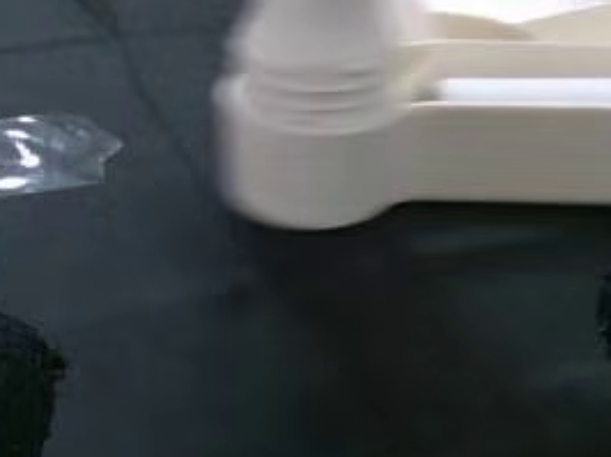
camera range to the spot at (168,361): 24 centimetres.
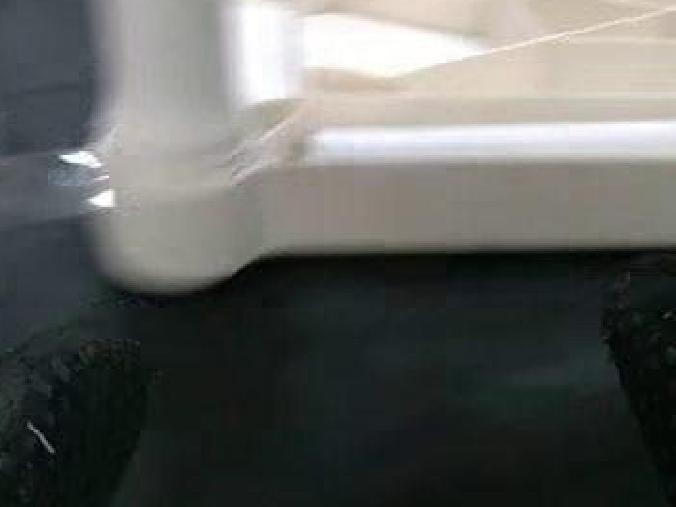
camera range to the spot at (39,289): 25 centimetres.
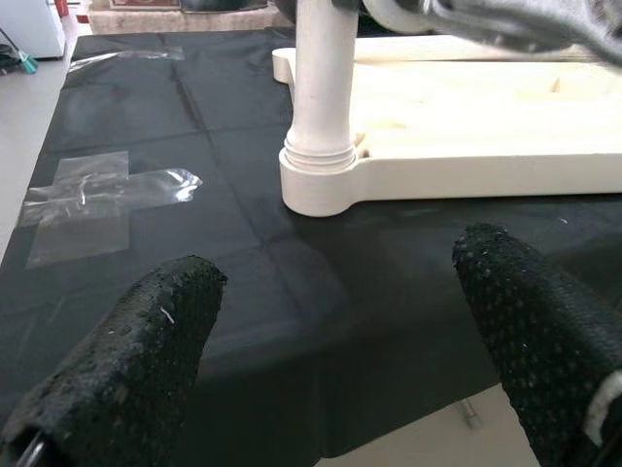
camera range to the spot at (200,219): 27 centimetres.
